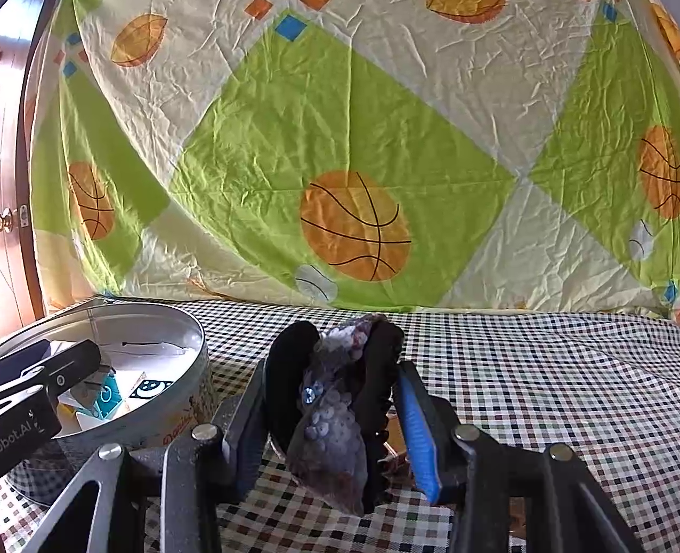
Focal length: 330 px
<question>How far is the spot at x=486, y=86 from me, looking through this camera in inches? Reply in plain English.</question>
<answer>Relative to the camera, the spot at x=486, y=86 sits at a depth of 14.5 inches.</answer>
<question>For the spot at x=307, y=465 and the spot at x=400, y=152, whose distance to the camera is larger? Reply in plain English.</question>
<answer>Seen from the camera, of the spot at x=307, y=465 and the spot at x=400, y=152 the further one is the spot at x=400, y=152.</answer>
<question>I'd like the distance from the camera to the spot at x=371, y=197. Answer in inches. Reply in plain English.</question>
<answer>From the lens, the spot at x=371, y=197 is about 17.2 inches away.</answer>
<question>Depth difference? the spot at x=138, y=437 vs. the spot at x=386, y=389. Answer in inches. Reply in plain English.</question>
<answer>In this image, the spot at x=138, y=437 is behind the spot at x=386, y=389 by roughly 2.2 inches.</answer>
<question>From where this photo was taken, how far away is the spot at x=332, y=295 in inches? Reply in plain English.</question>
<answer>The spot at x=332, y=295 is at a depth of 20.0 inches.</answer>
